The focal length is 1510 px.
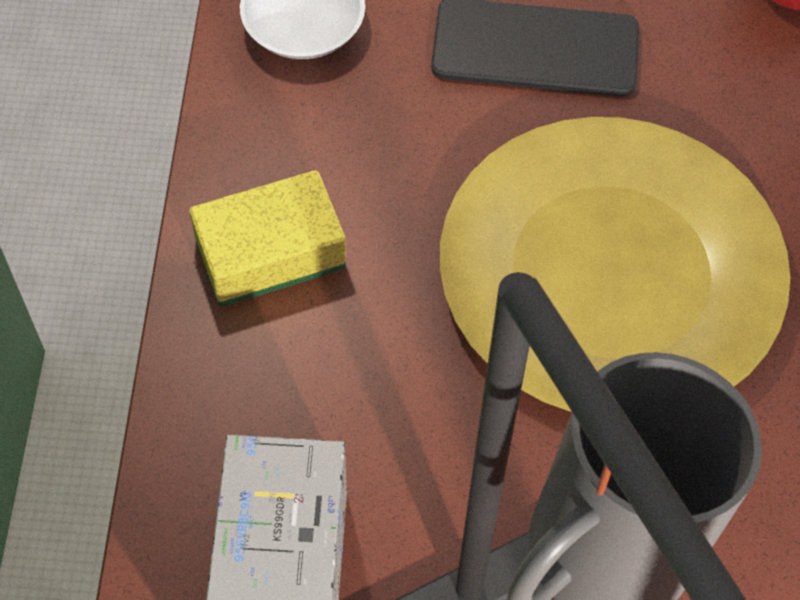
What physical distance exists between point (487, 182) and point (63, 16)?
4.531 ft

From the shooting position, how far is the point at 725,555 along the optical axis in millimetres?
906

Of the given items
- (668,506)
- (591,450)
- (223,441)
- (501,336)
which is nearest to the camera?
(668,506)

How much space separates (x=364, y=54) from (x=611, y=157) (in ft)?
0.64

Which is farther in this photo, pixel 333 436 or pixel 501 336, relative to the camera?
pixel 333 436

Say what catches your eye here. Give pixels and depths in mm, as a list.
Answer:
- phone [536, 47]: 1079 mm
- plate [620, 246]: 1005 mm

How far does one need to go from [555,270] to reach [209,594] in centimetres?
32.9

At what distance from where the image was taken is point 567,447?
600 millimetres

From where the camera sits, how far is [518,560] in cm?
89.0

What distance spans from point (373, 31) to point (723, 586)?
26.36 inches

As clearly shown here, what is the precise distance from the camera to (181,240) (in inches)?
39.66

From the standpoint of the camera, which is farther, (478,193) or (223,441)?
(478,193)

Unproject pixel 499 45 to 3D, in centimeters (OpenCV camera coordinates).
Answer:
(7.1, -18.2, 107.9)

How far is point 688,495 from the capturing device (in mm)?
677

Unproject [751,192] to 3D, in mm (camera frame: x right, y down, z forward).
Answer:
(236, -72, 1012)

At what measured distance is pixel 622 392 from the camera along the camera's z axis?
635 mm

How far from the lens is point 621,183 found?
1028 mm

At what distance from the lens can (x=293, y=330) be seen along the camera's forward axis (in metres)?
0.98
